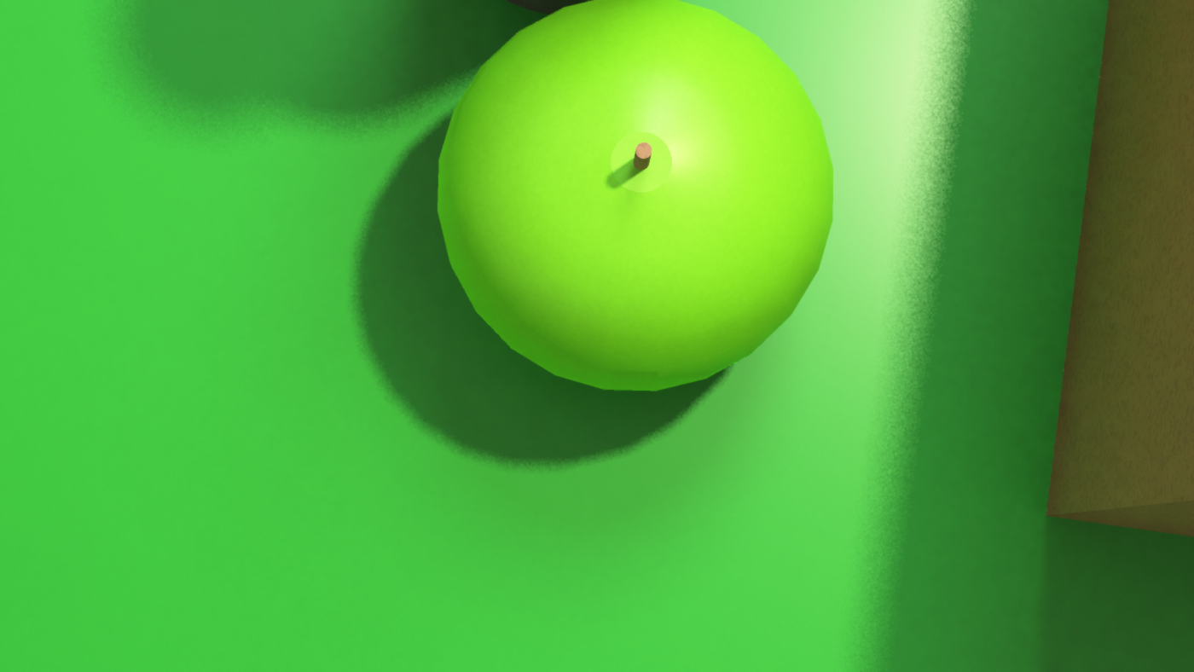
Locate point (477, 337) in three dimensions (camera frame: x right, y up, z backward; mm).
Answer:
(-22, 0, -417)

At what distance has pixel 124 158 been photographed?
0.42 m

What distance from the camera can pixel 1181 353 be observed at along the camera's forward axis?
1.105 feet

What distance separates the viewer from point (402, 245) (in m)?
0.42

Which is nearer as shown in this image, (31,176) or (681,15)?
(681,15)

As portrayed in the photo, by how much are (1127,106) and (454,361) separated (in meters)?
0.12

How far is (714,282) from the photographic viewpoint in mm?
364

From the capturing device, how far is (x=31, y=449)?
414mm

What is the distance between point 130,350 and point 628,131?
0.362ft

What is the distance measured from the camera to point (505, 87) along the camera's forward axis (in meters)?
0.37

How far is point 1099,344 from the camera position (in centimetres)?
39.2

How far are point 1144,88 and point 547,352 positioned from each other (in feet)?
0.36

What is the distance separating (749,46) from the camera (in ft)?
1.23

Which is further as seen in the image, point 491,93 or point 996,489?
point 996,489

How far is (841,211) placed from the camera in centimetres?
42.1

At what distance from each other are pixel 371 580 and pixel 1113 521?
0.13 meters

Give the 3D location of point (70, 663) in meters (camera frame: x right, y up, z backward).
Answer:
(-0.093, -0.058, -0.411)

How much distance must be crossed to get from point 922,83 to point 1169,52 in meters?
0.06

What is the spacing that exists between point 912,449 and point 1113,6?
0.289 ft

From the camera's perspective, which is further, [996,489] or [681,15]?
[996,489]

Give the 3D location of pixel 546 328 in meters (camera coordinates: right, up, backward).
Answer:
(-0.008, 0.001, -0.371)
